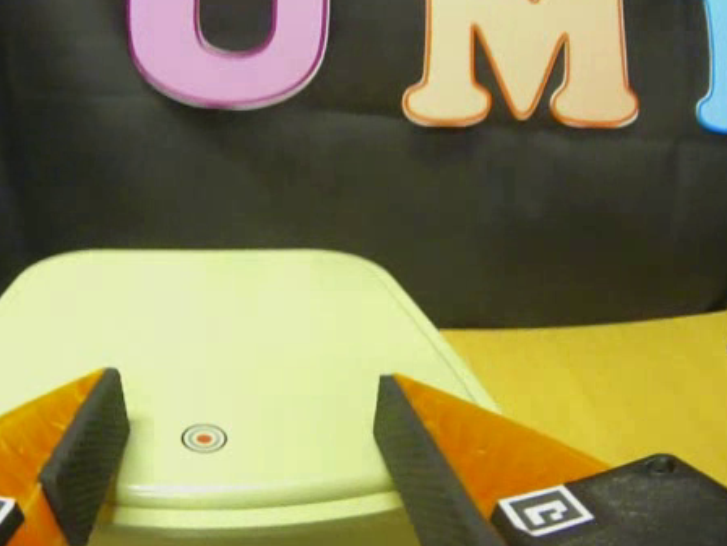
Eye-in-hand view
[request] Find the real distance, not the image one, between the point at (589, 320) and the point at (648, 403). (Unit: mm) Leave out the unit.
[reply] 261
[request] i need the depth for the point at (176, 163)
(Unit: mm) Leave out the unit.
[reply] 648
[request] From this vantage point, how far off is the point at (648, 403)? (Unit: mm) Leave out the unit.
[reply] 579
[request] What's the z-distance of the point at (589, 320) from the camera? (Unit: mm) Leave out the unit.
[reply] 819
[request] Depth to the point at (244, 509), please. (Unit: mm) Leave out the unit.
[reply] 152
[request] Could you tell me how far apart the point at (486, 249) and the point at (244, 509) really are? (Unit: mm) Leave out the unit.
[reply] 630
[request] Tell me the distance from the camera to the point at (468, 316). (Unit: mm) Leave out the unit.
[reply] 794
